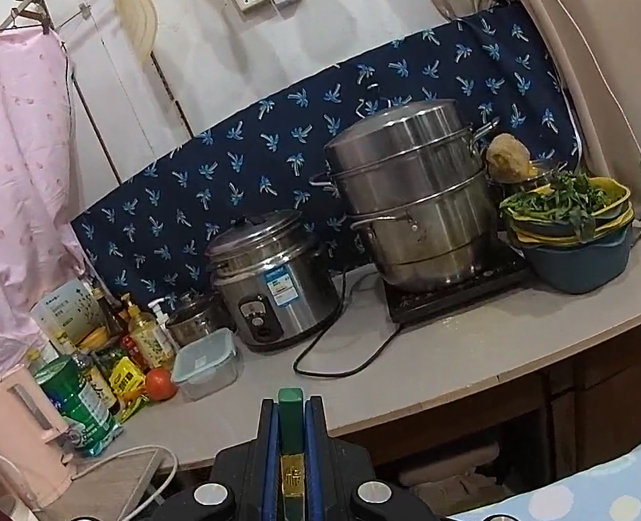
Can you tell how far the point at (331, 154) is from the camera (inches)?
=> 29.7 inches.
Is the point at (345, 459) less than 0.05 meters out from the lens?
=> No.
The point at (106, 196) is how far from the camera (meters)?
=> 1.102 meters.
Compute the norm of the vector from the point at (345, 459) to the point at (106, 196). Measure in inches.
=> 48.1 inches.
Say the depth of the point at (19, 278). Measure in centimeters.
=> 89.8 centimeters.
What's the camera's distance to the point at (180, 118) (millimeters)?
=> 1130 millimeters.
